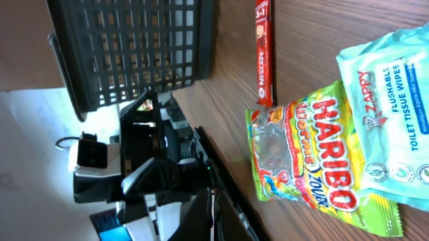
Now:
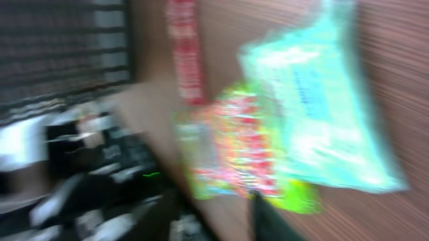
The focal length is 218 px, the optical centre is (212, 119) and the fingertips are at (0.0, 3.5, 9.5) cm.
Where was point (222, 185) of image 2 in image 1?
[287, 190]
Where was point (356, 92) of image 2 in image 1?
out of view
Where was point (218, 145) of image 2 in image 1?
[289, 148]
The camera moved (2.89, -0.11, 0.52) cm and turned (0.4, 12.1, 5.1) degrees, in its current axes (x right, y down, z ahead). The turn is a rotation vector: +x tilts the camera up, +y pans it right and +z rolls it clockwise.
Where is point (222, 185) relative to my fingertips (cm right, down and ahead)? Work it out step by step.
In image 1: (287, 190)
Lens distortion: small
Corrected for the turn = (287, 190) rotated by (-0.4, -12.1, -5.1) degrees = (244, 183)
Parallax in x = 244 - 222 = 22 px
Pixels from centre = 244 - 212 = 32 px
Depth = (focal length × move right - pixels from centre × move ahead) / parallax = (218 × 2.89 - 32 × 0.52) / 22 = (630.02 - 16.64) / 22 = 613.38 / 22 = 27.9 cm
Right of the camera = (x - centre x) × depth / focal length = (222 - 212) × 27.9 / 218 = 1.3 cm
Down from the camera = (y - centre y) × depth / focal length = (185 - 119) × 27.9 / 218 = 8.4 cm
Offset = (right, down, depth) - fingertips = (1.3, 8.4, 27.9) - (0.0, 3.5, 9.5) = (1.3, 4.9, 18.4) cm
Is that point where the fingertips would close? no
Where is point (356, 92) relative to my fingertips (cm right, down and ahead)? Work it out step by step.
In image 1: out of view, so can't triangulate
Estimated depth ≈ 14.6 cm
Right of the camera = (x - centre x) × depth / focal length = (356 - 212) × 14.6 / 218 = 9.6 cm
Down from the camera = (y - centre y) × depth / focal length = (92 - 119) × 14.6 / 218 = -1.8 cm
Offset = (right, down, depth) - fingertips = (9.6, -1.8, 14.6) - (0.0, 3.5, 9.5) = (9.6, -5.3, 5.1) cm
Is that point where the fingertips would close? no
